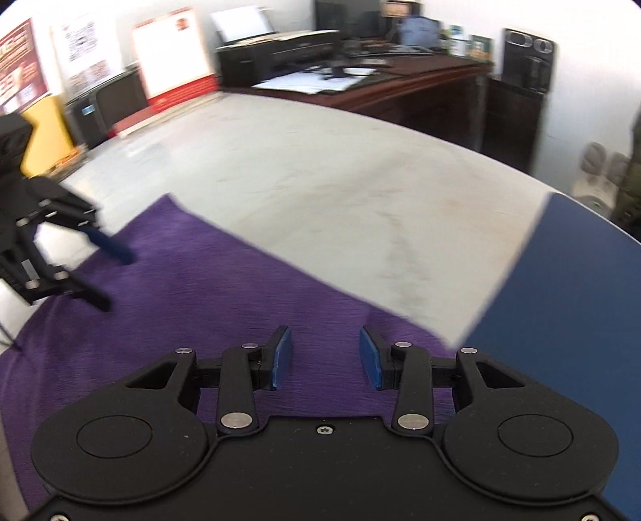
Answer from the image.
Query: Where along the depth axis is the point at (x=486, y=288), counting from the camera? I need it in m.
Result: Depth: 0.185 m.
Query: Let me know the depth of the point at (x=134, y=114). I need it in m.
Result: Its depth is about 0.614 m.
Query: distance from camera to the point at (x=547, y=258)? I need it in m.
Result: The camera is 0.194 m from the point at (x=547, y=258).
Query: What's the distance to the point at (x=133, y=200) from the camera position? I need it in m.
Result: Estimated at 0.328 m.
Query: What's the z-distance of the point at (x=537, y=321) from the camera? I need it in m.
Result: Close to 0.161 m.
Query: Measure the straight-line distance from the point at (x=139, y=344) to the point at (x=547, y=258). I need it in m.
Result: Straight line: 0.316 m.
